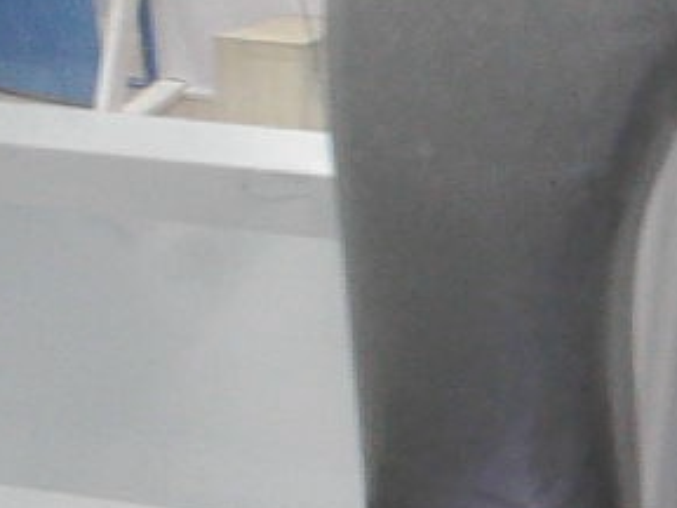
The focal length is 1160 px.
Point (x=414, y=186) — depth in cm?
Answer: 7.6 centimetres
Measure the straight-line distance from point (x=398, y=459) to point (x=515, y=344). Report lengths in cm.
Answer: 1.5 centimetres
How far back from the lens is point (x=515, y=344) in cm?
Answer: 8.0 centimetres
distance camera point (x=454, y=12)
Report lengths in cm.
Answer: 6.9 centimetres
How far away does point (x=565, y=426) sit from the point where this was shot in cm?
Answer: 8.4 centimetres
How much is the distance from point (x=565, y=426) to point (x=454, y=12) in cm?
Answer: 3.2 centimetres
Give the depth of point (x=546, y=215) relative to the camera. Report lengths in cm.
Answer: 7.4 centimetres
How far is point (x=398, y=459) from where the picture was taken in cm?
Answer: 8.9 centimetres
